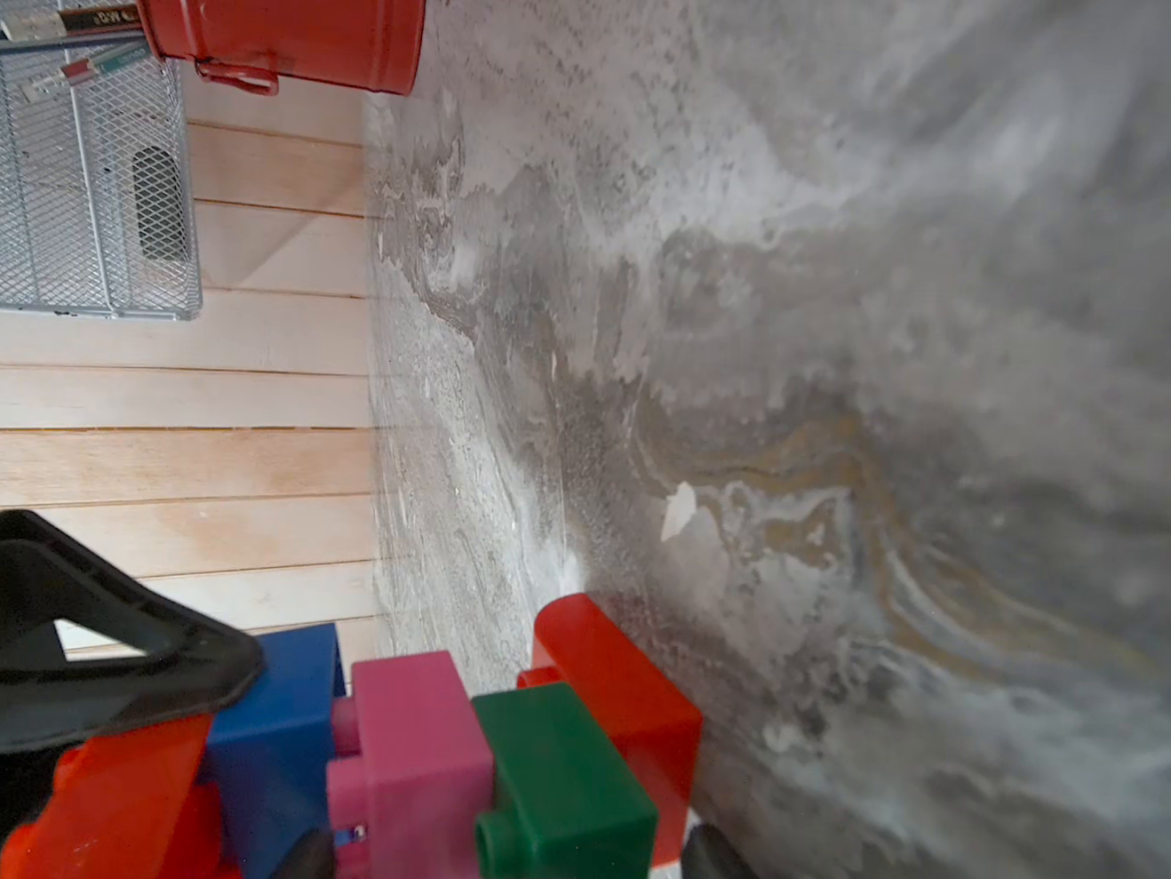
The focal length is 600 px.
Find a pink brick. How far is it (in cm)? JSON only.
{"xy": [416, 784], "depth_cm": 8.1}
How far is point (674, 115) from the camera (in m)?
0.099
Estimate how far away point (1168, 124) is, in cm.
4.4
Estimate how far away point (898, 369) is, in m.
0.065
